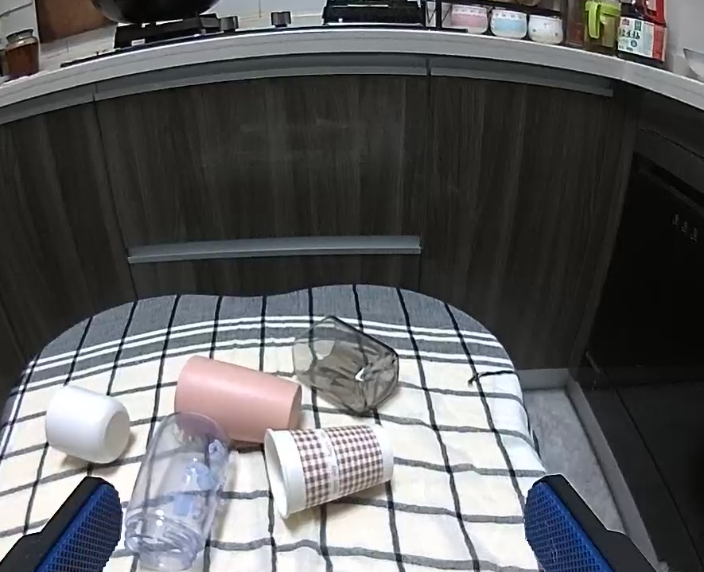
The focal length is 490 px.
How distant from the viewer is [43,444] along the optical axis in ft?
1.374

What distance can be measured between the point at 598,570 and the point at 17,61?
154.7 cm

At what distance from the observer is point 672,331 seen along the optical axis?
70.6 centimetres

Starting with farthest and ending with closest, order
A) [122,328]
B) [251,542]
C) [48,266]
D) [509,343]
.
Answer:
[509,343] > [48,266] > [122,328] > [251,542]

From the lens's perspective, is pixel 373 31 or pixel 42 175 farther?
pixel 42 175

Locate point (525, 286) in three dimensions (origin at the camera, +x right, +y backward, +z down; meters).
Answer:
(0.369, -0.999, -0.006)

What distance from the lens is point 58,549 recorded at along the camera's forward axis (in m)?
0.071

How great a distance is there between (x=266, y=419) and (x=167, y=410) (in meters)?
0.136

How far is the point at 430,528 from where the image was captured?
14.05 inches

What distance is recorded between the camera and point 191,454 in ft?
1.146

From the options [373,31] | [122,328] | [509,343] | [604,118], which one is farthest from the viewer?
[509,343]

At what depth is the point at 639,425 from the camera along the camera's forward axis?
79.2 centimetres

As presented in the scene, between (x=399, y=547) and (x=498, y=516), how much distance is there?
3.51 inches

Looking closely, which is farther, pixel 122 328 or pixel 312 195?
pixel 312 195

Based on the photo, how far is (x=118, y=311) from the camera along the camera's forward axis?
2.095 ft

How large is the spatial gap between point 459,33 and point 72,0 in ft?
3.703

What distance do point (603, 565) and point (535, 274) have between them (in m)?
0.977

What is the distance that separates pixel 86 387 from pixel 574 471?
99.0 cm

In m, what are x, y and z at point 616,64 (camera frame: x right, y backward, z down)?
(0.483, -0.739, -0.417)

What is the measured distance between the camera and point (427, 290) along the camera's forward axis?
3.301ft

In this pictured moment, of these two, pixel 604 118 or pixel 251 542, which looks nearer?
pixel 251 542

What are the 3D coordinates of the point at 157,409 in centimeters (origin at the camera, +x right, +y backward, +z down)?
(-20.4, -47.4, 12.7)

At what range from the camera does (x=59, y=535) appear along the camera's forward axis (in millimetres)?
75
